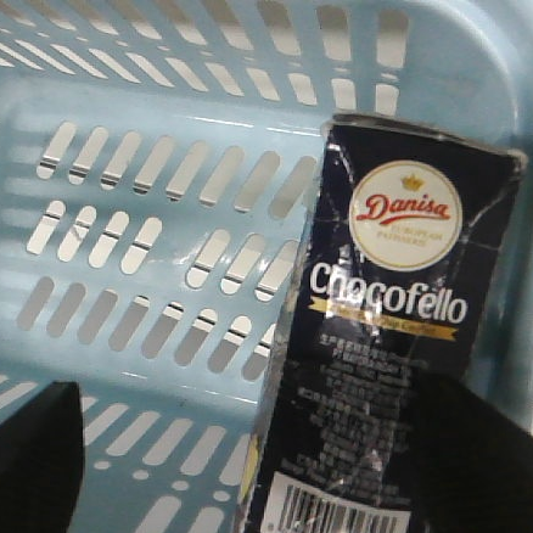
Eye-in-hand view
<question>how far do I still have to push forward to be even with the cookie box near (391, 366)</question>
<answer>6 mm</answer>
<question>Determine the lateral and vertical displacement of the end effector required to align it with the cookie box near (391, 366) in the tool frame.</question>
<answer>right: 30 mm and up: 9 mm</answer>
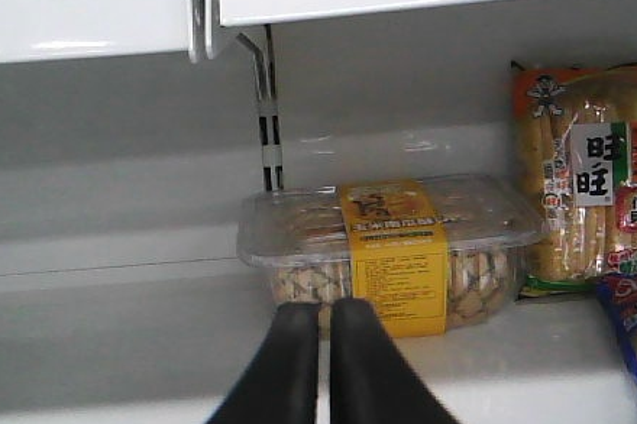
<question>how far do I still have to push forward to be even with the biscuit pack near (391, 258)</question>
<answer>378 mm</answer>
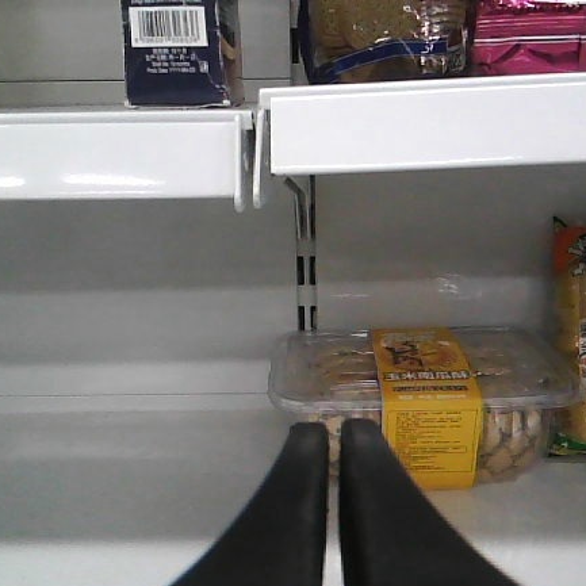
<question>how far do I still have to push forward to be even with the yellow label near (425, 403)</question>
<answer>333 mm</answer>
